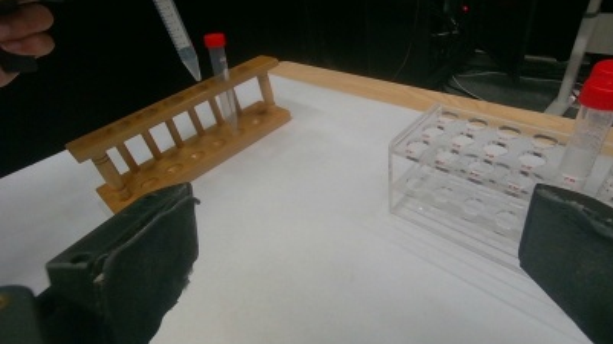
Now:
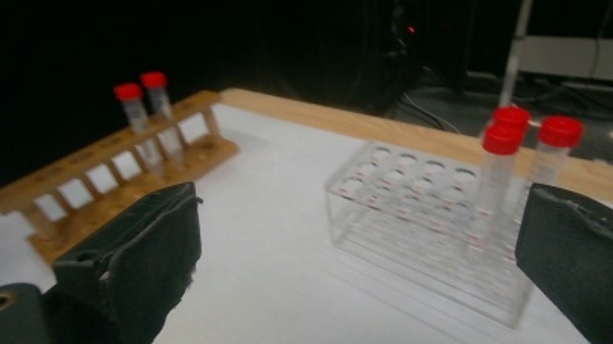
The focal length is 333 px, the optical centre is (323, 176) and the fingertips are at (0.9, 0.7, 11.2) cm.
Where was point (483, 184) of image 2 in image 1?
[573, 146]
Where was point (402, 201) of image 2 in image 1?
[474, 164]
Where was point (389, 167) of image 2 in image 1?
[457, 131]
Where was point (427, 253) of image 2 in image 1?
[494, 223]
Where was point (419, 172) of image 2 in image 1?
[492, 136]
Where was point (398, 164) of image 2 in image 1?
[467, 128]
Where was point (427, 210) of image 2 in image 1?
[502, 174]
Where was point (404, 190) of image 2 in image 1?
[475, 154]
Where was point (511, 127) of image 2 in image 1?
out of view
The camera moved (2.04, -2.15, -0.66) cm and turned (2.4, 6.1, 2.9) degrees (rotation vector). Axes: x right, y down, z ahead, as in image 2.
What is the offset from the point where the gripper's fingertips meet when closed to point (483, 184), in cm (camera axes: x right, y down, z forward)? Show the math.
Match in image 1: (573, 146)
Lens distortion: small
With the camera's turn undone = (573, 146) rotated by (-2.4, -6.1, -2.9) degrees = (519, 151)
Parallax in x = 519 - 483 = 36 px
Pixels from centre = 519 - 323 = 196 px
Depth = (focal length · move right - pixels from centre · move ahead) / parallax = (333 · 2.04 - 196 · (-0.66)) / 36 = (679.32 - (-129.36)) / 36 = 808.68 / 36 = 22.5 cm
Right of the camera = (x - centre x) · depth / focal length = (483 - 323) · 22.5 / 333 = 10.8 cm
Down from the camera = (y - centre y) · depth / focal length = (184 - 176) · 22.5 / 333 = 0.5 cm
Offset = (right, down, depth) - fingertips = (10.8, 0.5, 22.5) - (0.9, 0.7, 11.2) = (9.9, -0.2, 11.3) cm
Between the fingers? no
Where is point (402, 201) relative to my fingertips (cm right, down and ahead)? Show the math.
Match in image 1: (474, 164)
Lens distortion: small
With the camera's turn undone = (474, 164) rotated by (-2.4, -6.1, -2.9) degrees = (433, 172)
Parallax in x = 433 - 402 = 31 px
Pixels from centre = 433 - 323 = 110 px
Depth = (focal length · move right - pixels from centre · move ahead) / parallax = (333 · 2.04 - 110 · (-0.66)) / 31 = (679.32 - (-72.6)) / 31 = 751.92 / 31 = 24.3 cm
Right of the camera = (x - centre x) · depth / focal length = (402 - 323) · 24.3 / 333 = 5.8 cm
Down from the camera = (y - centre y) · depth / focal length = (201 - 176) · 24.3 / 333 = 1.8 cm
Offset = (right, down, depth) - fingertips = (5.8, 1.8, 24.3) - (0.9, 0.7, 11.2) = (4.9, 1.1, 13.1) cm
Between the fingers? no
